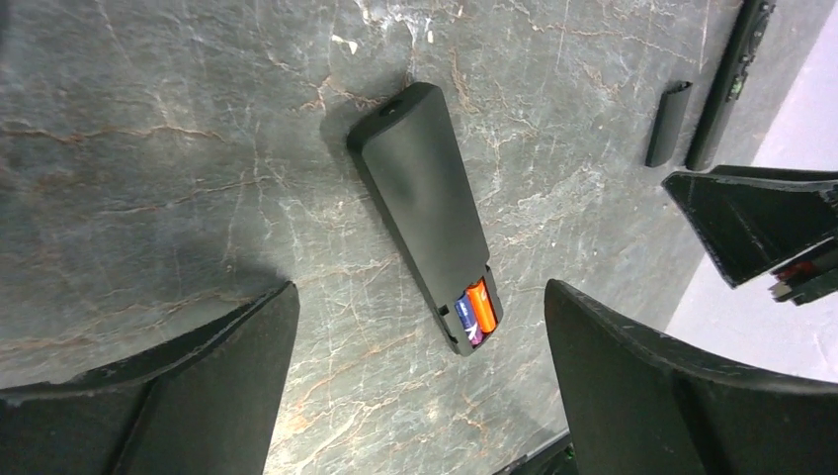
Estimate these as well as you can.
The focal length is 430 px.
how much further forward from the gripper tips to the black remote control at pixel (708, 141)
214 mm
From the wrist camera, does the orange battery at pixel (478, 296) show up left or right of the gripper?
right
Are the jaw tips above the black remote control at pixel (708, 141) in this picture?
no
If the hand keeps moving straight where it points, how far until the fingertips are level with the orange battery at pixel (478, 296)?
34 mm
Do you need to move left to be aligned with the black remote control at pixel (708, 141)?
no
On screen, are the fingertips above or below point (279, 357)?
above
